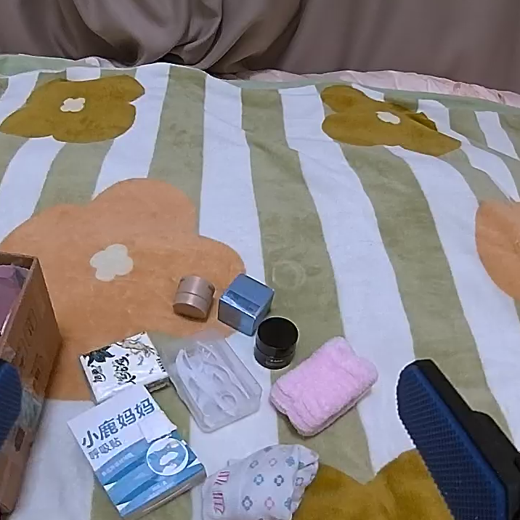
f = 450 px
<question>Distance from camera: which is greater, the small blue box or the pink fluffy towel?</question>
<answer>The small blue box</answer>
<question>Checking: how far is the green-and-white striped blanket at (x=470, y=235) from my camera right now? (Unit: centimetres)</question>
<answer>45 centimetres</answer>
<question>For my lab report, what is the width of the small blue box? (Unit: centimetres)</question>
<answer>4 centimetres</answer>
